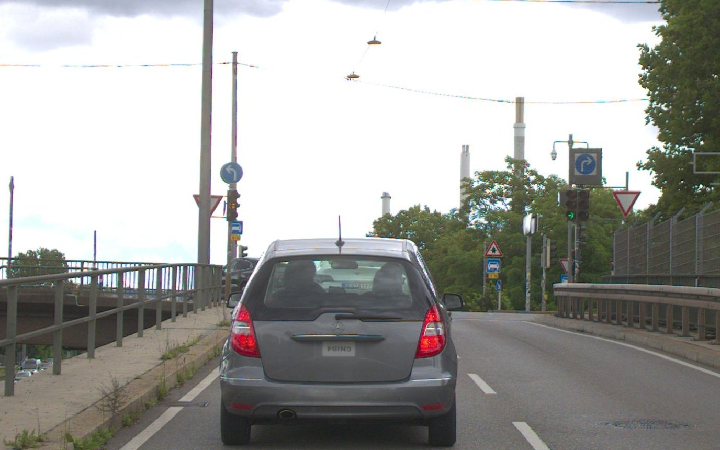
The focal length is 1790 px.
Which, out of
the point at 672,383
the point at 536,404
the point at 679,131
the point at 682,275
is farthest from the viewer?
the point at 679,131

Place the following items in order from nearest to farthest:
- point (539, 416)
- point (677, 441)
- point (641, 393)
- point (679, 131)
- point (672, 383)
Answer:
point (677, 441) → point (539, 416) → point (641, 393) → point (672, 383) → point (679, 131)

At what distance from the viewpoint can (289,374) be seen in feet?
41.1

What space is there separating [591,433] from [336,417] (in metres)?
2.91

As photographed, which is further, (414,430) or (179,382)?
(179,382)

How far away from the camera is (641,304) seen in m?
38.0

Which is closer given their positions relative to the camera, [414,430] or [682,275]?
[414,430]

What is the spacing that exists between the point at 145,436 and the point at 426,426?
2.49 metres

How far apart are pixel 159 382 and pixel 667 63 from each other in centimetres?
2272

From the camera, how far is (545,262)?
3043 inches

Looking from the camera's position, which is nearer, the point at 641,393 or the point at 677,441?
the point at 677,441

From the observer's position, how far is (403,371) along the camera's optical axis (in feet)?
41.1

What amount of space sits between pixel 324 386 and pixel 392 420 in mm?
527

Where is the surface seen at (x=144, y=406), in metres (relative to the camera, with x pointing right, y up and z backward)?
(-1.81, -1.51, -15.08)

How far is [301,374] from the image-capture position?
1255 centimetres

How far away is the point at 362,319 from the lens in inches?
492

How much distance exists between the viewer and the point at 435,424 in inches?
492

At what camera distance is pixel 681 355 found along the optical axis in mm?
25900

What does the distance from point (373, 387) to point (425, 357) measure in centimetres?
42

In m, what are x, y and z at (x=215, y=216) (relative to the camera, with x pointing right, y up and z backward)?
(-3.92, 0.23, -48.98)

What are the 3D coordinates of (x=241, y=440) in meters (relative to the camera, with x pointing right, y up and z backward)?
(-0.84, -1.53, -12.79)

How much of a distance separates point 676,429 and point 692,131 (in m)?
21.7

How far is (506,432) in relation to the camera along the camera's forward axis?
47.9 feet
